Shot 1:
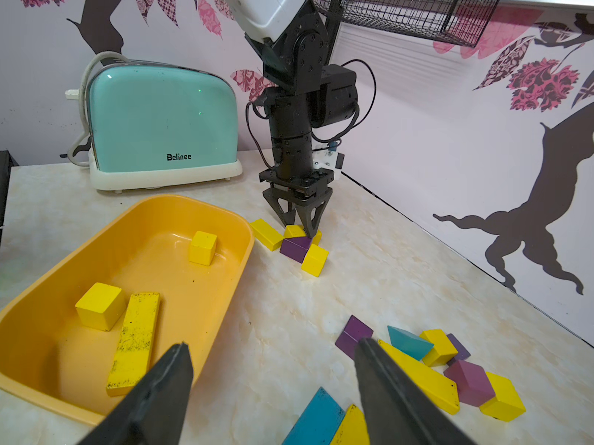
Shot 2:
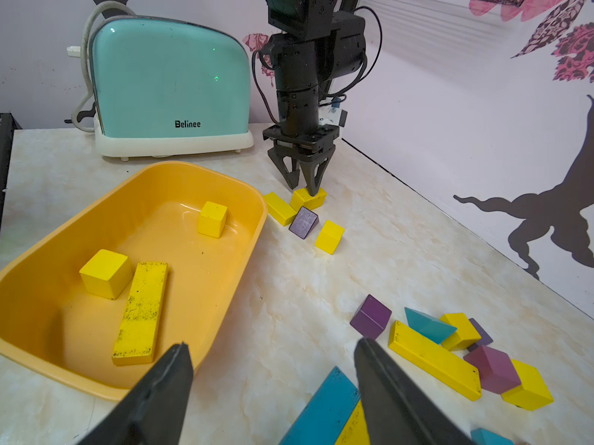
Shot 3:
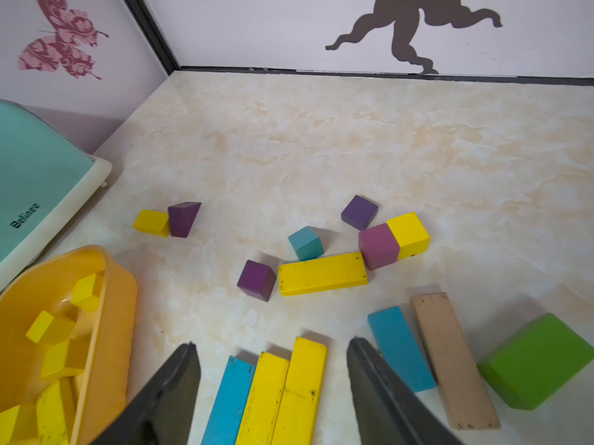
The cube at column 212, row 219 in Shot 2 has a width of 1.3 in.
